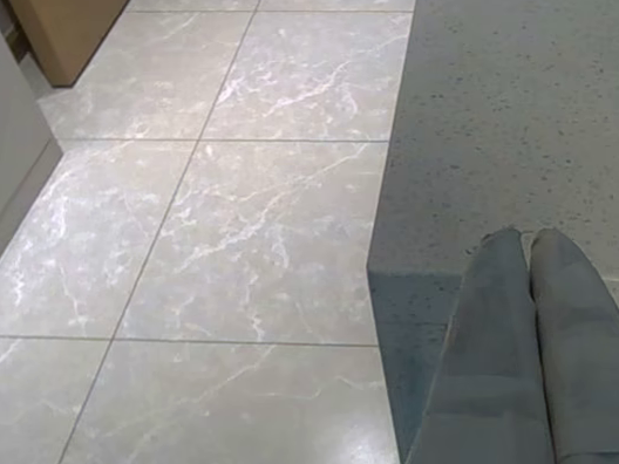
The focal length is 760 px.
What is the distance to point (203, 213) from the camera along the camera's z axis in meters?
1.736

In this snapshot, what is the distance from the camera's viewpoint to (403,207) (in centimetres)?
40.6

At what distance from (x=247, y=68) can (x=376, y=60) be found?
346 millimetres

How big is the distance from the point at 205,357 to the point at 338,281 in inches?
11.36

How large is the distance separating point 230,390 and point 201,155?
0.700m

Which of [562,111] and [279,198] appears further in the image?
[279,198]

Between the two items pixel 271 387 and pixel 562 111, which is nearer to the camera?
pixel 562 111

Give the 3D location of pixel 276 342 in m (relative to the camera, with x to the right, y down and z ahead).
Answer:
(-0.060, 0.208, 1.432)

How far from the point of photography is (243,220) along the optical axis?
1.696 meters

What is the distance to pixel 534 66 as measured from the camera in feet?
1.588

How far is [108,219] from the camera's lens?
175.9 cm

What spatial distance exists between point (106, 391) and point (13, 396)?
0.161m

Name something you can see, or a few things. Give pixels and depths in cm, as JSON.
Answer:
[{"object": "floor tiles", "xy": [178, 252], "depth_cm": 165.2}]

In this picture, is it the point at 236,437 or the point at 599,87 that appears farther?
the point at 236,437

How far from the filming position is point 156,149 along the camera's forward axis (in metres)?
1.936

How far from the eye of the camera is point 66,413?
1393 mm

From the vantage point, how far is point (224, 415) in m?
1.334

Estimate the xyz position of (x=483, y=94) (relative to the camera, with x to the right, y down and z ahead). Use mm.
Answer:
(108, -85, 470)
